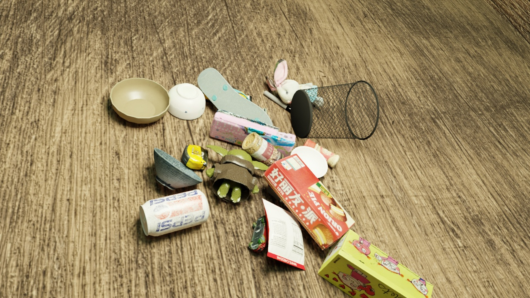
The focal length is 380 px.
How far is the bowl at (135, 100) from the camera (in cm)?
101.9
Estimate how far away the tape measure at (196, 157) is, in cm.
96.7
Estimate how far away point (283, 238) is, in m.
0.87
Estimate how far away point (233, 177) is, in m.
0.91
